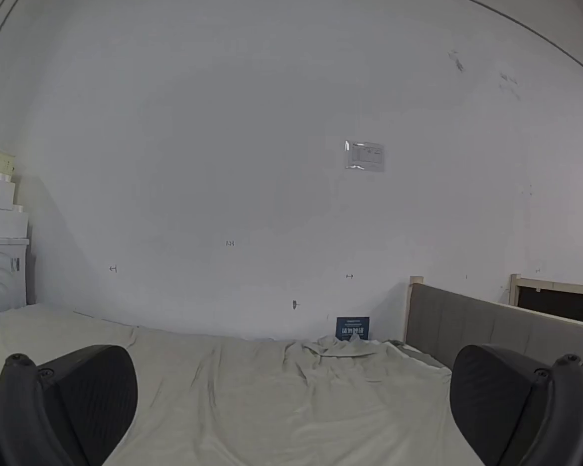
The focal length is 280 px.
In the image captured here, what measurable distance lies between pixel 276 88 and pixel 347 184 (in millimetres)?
665

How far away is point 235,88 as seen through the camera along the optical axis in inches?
55.66

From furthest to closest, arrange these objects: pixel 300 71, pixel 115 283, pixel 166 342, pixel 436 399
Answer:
1. pixel 300 71
2. pixel 115 283
3. pixel 166 342
4. pixel 436 399

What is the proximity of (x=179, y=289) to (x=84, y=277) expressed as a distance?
0.60 metres

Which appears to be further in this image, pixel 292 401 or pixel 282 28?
pixel 282 28

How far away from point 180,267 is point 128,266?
0.30 meters

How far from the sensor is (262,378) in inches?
34.91

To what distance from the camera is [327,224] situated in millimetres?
1420

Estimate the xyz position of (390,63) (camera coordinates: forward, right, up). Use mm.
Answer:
(1491, 623, 1051)

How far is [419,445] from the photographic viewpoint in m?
0.51

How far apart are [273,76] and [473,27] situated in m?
1.78

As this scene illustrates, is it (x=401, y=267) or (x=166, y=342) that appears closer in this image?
(x=166, y=342)

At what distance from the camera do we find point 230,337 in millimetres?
1277

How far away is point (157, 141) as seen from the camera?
137.3 centimetres

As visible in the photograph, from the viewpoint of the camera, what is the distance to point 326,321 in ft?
4.58

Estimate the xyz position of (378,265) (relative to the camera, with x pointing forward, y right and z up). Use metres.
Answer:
(1.429, 0.453, -0.174)

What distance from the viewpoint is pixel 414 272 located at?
1.44m

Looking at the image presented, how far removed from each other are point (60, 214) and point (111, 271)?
50.2 cm

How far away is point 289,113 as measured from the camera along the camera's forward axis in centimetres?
142.9

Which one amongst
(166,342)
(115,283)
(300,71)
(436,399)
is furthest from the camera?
(300,71)

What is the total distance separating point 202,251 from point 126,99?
1024 mm

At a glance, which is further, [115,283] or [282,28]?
[282,28]

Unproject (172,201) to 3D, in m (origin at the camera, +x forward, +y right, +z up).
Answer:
(1.368, -0.615, 0.158)
